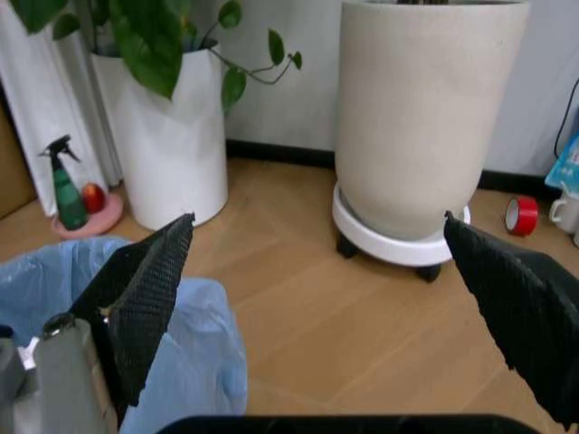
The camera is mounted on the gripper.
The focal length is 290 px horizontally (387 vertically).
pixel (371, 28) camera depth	59.6cm
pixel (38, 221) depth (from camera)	100.0cm
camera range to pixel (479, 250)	8.9cm
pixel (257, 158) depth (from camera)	132.8cm
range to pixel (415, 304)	74.1cm
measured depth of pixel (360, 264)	84.5cm
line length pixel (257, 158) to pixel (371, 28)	79.9cm
